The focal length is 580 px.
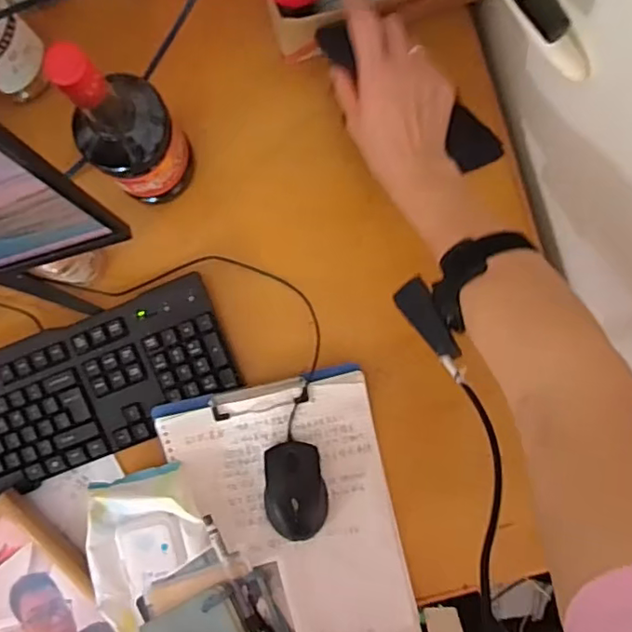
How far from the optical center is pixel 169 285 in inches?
23.12

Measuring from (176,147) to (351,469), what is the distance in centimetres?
35.8

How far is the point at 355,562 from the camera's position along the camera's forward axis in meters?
0.584

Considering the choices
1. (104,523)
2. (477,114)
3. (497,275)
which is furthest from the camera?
(477,114)

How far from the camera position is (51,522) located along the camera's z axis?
0.586 meters

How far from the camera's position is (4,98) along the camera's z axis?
0.610 meters

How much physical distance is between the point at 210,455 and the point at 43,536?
20.2cm

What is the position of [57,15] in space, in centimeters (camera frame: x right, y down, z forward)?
(-27.5, -31.7, 62.3)

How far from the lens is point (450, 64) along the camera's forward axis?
2.018 ft

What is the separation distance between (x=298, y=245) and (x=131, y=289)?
0.603 feet

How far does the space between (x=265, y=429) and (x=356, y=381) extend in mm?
104

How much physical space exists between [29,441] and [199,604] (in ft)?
0.902

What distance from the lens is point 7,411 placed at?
0.573m

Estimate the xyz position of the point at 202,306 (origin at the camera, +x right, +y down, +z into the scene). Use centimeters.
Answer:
(-11.4, -0.9, 57.6)

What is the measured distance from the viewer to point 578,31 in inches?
18.89

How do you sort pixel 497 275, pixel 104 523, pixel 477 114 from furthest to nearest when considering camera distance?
pixel 477 114
pixel 104 523
pixel 497 275

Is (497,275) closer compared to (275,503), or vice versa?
(497,275)

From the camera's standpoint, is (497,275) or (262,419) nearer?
(497,275)

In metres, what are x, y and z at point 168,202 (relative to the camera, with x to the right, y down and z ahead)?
(-0.160, -0.122, 0.628)

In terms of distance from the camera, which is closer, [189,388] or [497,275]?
[497,275]

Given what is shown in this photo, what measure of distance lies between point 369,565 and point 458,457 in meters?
0.146

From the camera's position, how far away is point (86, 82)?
0.410 m

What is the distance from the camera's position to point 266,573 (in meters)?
0.450
